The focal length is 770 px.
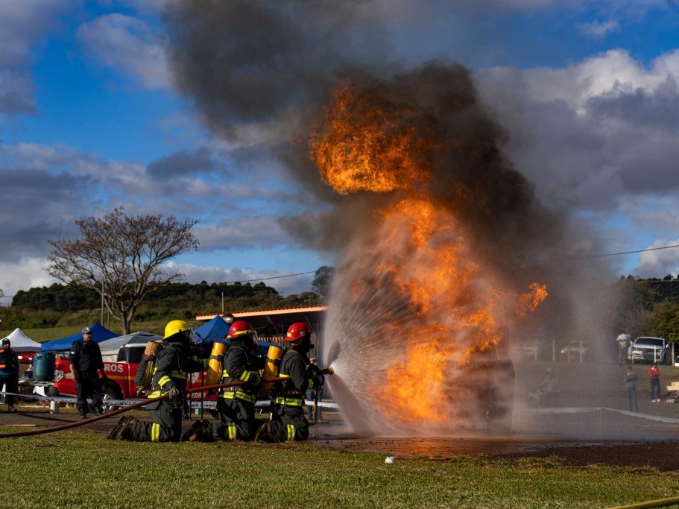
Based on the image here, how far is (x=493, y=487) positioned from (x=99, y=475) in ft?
13.8

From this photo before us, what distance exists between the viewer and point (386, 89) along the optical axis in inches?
682

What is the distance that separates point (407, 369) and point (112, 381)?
11176 mm

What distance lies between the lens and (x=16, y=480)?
7.86 m

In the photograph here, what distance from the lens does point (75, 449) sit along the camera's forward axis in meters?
10.9

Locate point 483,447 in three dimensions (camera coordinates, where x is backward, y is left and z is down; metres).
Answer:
(-12.62, -2.36, 3.17)

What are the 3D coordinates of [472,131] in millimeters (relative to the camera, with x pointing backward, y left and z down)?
(-17075, -2963, -2732)

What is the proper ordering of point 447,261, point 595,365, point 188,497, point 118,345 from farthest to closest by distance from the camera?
1. point 595,365
2. point 118,345
3. point 447,261
4. point 188,497

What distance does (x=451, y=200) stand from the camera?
1660 cm

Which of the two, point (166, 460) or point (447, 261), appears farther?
point (447, 261)

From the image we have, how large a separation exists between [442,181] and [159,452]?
872cm

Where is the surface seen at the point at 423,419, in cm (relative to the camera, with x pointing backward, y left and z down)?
(-1556, -171, 333)

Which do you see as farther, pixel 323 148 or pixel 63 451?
pixel 323 148

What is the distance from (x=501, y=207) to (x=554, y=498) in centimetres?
1047

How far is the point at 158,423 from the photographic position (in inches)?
496

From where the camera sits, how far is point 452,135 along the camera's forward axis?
16911 millimetres

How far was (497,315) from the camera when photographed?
15.9 m

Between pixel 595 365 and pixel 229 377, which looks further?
pixel 595 365

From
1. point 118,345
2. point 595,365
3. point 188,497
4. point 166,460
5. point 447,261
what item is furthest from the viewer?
point 595,365

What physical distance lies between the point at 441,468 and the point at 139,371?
20.8ft

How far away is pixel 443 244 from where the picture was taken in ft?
53.0

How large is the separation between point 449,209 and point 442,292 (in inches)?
75.8

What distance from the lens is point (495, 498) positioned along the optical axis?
7.29 metres
